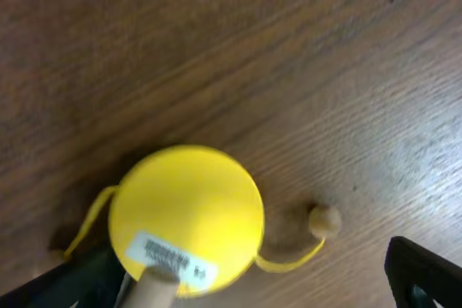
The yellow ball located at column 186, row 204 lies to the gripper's left.
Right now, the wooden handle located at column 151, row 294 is 0.035 m from the gripper tips.
